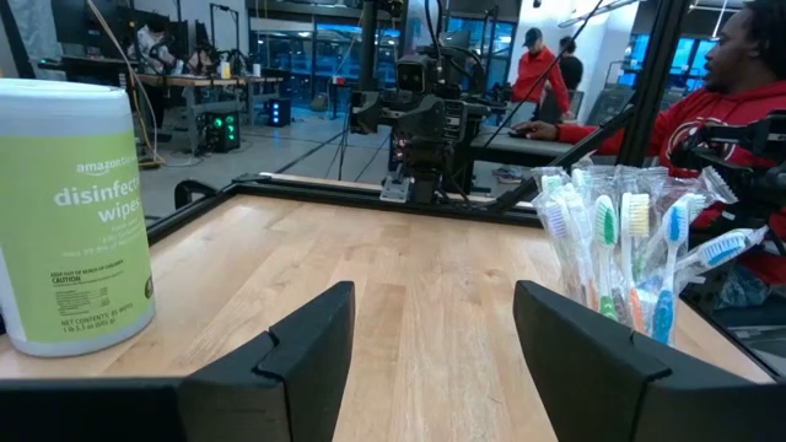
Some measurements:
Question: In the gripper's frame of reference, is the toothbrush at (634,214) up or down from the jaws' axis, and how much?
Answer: 3.0 centimeters down

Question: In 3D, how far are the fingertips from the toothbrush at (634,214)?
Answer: around 22.1 centimeters

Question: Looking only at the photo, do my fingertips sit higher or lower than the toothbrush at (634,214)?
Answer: lower

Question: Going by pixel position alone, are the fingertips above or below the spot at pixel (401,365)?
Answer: above

